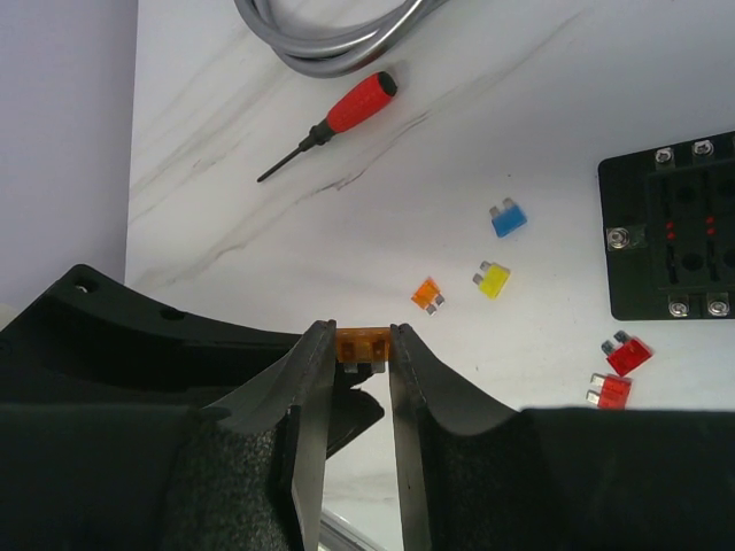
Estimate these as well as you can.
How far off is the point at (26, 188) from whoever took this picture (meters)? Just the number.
0.533
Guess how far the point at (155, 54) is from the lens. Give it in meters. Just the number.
0.540
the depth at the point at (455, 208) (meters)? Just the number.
0.295
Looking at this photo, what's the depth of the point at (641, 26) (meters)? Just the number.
0.227
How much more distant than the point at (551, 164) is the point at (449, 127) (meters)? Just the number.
0.039
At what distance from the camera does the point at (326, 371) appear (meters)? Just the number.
0.113
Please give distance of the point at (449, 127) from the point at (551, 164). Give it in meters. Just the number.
0.073
